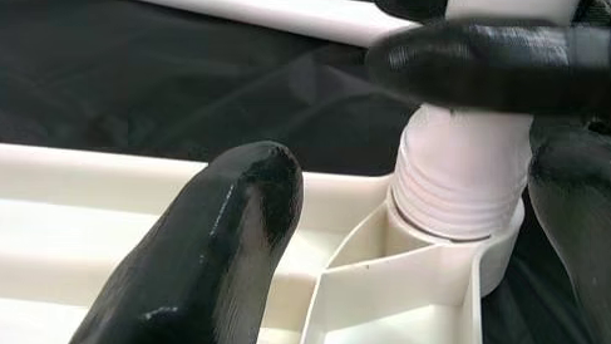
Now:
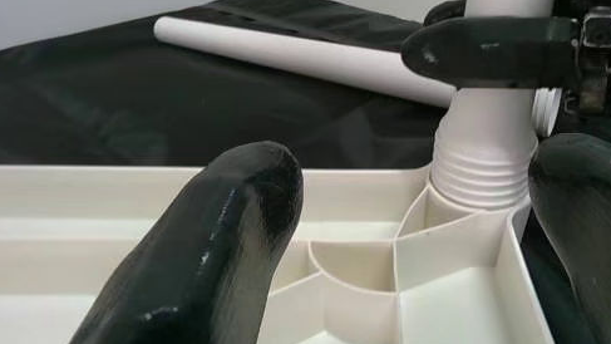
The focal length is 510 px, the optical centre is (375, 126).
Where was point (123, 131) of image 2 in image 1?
[75, 85]
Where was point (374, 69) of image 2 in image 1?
[332, 21]
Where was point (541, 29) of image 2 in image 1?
moved
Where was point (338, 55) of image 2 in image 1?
[297, 7]
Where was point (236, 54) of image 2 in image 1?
[193, 7]
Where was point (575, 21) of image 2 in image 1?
moved
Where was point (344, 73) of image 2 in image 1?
[304, 24]
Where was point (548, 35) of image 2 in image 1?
moved
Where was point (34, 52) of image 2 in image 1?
out of view
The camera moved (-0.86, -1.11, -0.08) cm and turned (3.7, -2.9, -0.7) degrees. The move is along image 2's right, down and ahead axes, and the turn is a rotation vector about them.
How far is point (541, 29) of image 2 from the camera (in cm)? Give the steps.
Match in image 1: it moved, so can't triangulate
Estimated depth ≈ 18.1 cm
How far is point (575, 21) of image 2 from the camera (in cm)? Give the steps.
Match in image 1: it moved, so can't triangulate
Estimated depth ≈ 18.3 cm
